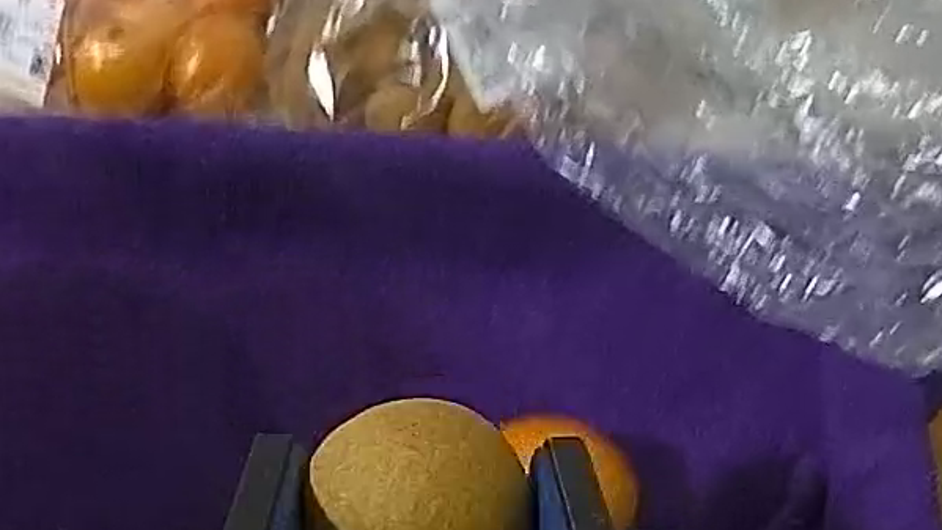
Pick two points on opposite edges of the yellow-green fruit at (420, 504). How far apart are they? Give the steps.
Real size ≈ 2.6 cm
Opposite edges: (309, 504), (530, 504)
Size in the image = 530 − 309 = 221 px
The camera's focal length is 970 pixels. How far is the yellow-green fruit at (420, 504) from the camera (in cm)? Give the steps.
Distance = focal length × real size / size in the image = 970 × 2.6 / 221 = 11.4 cm
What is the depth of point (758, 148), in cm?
22.0
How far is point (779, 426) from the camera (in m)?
0.191
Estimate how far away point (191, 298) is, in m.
0.252
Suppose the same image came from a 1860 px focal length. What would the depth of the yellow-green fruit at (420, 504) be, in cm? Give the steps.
Distance = focal length × real size / size in the image = 1860 × 2.6 / 221 = 21.9 cm
